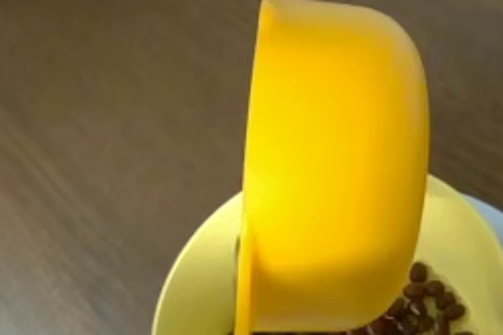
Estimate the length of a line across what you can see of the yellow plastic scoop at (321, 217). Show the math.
Real size ≈ 3.0 cm
Endpoints: (243, 212), (418, 225)
Size in pixels = √((418 - 243)² + (225 - 212)²) = 175 px
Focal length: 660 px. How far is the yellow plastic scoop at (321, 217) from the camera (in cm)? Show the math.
Depth = focal length × real size / size in pixels = 660 × 3.0 / 175 = 11.3 cm
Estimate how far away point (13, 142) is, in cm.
45.9
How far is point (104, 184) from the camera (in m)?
0.40
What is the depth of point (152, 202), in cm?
38.0
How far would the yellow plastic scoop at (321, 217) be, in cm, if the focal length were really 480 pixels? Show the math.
Depth = focal length × real size / size in pixels = 480 × 3.0 / 175 = 8.2 cm
